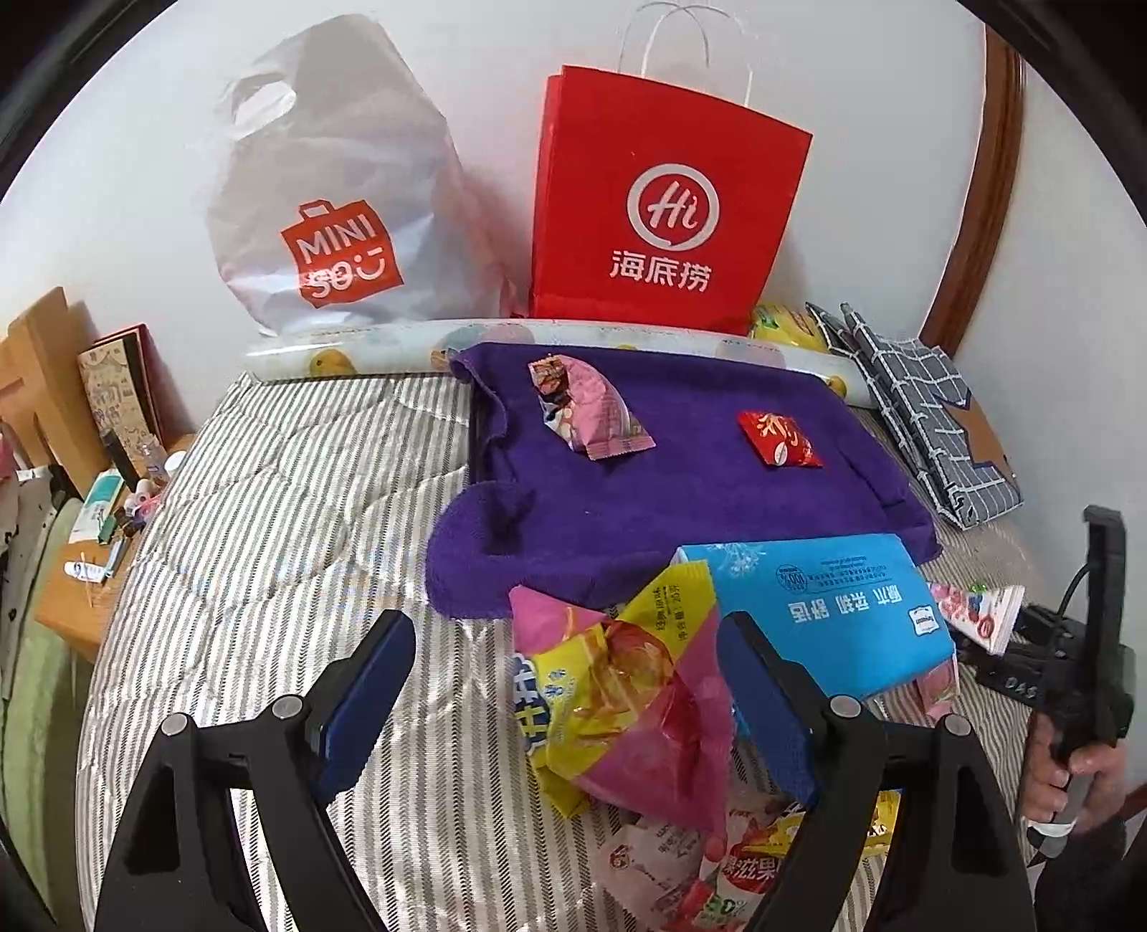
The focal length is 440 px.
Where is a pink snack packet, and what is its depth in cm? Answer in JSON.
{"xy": [594, 416], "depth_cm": 26.4}
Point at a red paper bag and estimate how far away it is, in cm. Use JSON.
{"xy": [660, 208], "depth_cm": 31.6}
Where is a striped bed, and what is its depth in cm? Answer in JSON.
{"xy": [272, 544], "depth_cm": 22.0}
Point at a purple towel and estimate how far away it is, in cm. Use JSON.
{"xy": [666, 494], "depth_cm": 28.2}
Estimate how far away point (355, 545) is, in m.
0.231
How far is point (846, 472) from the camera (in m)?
0.321
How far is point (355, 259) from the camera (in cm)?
28.4
